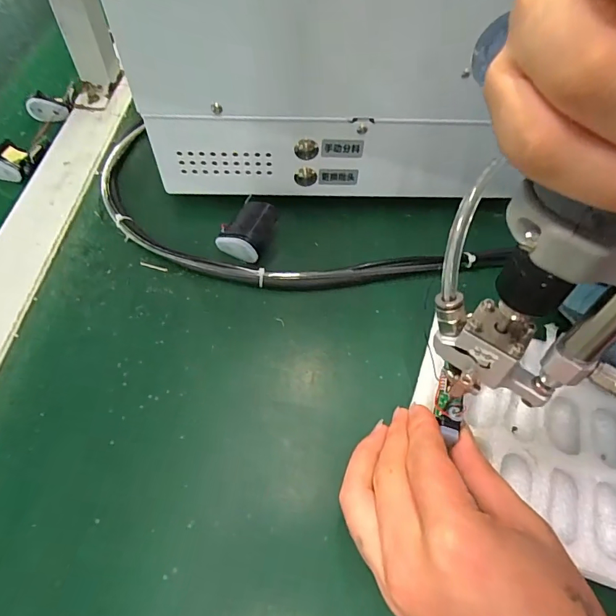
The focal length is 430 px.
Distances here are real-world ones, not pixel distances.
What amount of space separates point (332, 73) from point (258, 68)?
5.3cm

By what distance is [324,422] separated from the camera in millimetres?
262

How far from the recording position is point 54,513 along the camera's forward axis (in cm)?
23.0

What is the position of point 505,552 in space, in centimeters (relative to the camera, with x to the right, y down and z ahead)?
(7.1, 8.8, 15.6)

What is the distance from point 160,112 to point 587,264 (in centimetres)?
26.9

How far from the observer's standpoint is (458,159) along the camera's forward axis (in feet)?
1.047

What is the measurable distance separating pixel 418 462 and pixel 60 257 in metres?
0.288

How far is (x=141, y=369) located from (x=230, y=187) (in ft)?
0.508

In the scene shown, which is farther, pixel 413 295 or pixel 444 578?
pixel 413 295

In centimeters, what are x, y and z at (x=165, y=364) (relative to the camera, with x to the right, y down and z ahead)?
(-9.2, 3.7, 28.0)

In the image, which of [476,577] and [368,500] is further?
[368,500]

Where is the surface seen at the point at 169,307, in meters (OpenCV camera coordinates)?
(-0.097, 0.000, 0.303)

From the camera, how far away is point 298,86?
0.318 meters

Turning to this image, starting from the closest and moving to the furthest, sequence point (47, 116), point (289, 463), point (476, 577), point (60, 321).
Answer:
point (476, 577), point (289, 463), point (60, 321), point (47, 116)

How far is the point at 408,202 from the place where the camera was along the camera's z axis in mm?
354

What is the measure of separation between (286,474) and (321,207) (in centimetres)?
20.9

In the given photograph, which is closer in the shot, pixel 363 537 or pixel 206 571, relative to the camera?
pixel 363 537

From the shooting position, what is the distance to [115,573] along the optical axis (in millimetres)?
216

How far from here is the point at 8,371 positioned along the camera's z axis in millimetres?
271

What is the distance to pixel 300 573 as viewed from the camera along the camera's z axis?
220mm

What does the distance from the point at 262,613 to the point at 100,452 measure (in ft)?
0.403

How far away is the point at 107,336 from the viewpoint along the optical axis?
0.949ft

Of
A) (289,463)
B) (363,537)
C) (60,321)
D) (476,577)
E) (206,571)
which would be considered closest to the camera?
(476,577)
